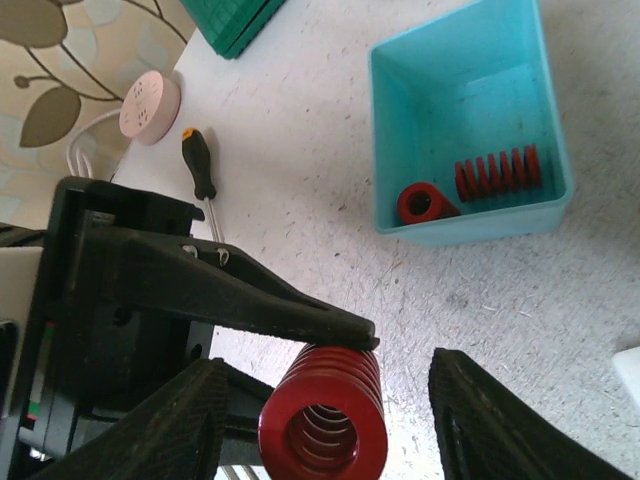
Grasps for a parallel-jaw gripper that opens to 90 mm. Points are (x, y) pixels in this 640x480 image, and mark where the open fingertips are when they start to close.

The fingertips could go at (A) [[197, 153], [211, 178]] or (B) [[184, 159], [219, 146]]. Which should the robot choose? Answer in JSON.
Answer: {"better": "B", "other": "too_narrow"}

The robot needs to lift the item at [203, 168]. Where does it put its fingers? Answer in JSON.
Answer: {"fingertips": [[191, 178], [217, 152]]}

